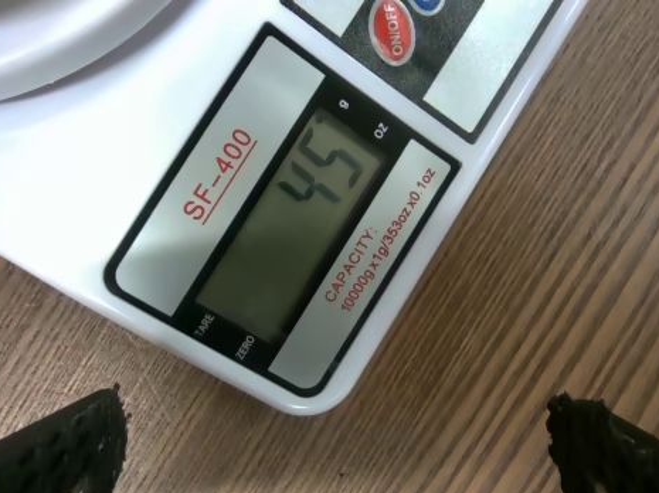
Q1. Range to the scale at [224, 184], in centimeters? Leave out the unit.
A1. 10.1

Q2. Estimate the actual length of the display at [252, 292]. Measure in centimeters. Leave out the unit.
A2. 5.1

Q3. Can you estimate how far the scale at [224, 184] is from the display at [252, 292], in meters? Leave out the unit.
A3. 0.025

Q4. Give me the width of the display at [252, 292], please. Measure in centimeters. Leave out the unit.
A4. 2.0

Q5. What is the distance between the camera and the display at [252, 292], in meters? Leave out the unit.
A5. 0.105

